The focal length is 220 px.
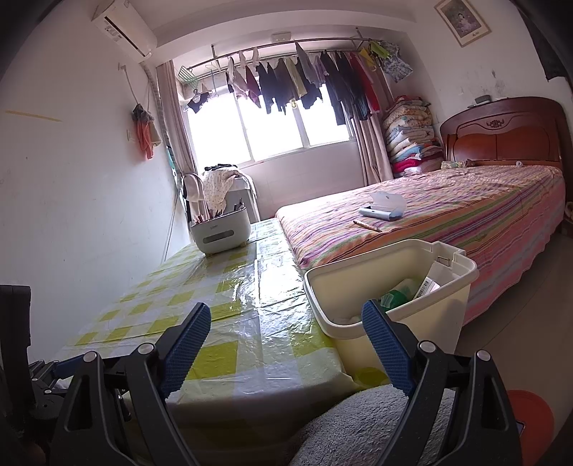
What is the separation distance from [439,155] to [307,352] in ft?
9.507

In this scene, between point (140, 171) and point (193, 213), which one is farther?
point (193, 213)

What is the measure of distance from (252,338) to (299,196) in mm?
2814

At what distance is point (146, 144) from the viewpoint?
3.830ft

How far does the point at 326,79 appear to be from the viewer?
2099mm

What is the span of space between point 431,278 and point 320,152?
2908 millimetres

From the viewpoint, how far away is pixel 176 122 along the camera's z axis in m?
1.649

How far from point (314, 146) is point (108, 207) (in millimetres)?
2644

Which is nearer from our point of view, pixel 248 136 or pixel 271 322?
pixel 271 322

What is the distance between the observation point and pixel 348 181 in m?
2.946

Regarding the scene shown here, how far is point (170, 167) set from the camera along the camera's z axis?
1.661 m

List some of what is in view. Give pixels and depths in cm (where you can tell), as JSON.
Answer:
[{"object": "bed", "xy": [448, 215], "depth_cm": 45.0}, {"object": "bin", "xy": [390, 287]}]

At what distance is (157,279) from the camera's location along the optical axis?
2.042ft

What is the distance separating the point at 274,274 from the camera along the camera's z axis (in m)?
0.404

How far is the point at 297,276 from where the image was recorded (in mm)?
366

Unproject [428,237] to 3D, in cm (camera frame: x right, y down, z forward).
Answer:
(32.4, -1.4, 43.1)

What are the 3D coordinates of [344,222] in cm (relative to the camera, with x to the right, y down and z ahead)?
(16.5, -6.1, 61.7)

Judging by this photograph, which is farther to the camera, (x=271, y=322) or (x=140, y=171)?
(x=140, y=171)
